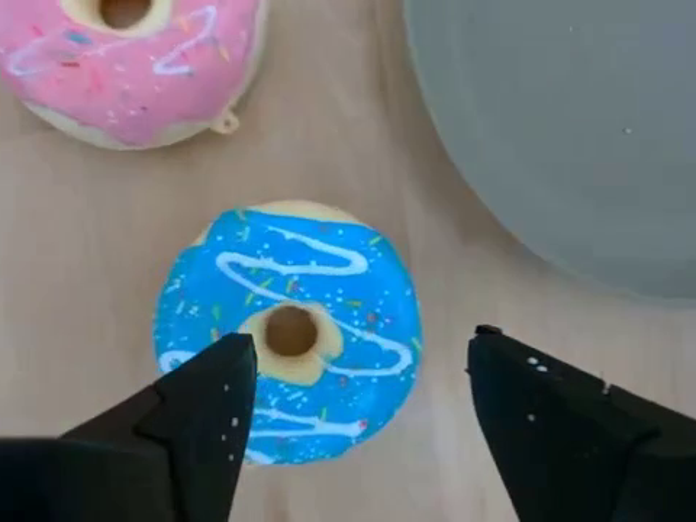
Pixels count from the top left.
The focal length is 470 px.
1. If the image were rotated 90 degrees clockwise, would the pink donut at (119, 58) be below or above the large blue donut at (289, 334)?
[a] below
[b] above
b
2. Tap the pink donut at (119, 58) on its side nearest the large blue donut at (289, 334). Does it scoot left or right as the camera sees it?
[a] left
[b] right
a
